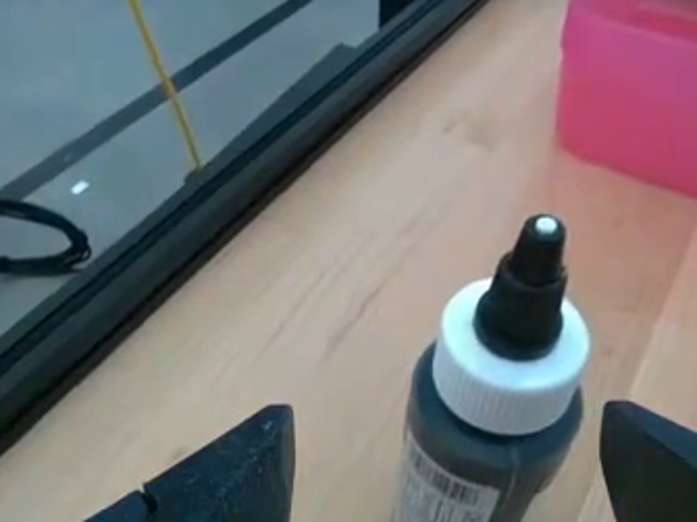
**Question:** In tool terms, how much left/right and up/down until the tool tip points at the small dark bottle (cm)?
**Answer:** right: 0.9 cm, up: 0.2 cm

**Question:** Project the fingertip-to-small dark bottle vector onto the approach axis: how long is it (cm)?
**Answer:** 0.8 cm

